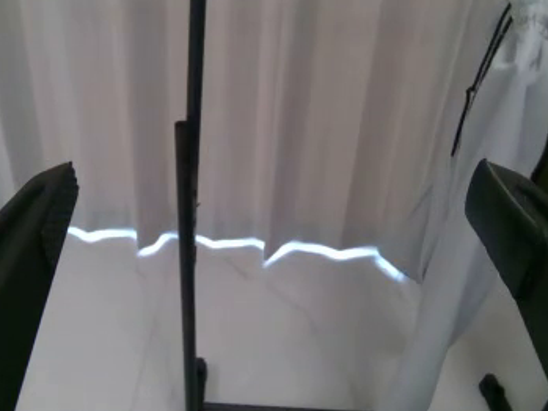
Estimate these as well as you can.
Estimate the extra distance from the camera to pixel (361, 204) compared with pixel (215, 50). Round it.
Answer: 29 cm
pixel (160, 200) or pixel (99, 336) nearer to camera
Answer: pixel (99, 336)
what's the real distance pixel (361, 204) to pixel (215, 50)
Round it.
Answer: 66 cm
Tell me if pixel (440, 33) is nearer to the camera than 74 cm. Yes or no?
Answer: no
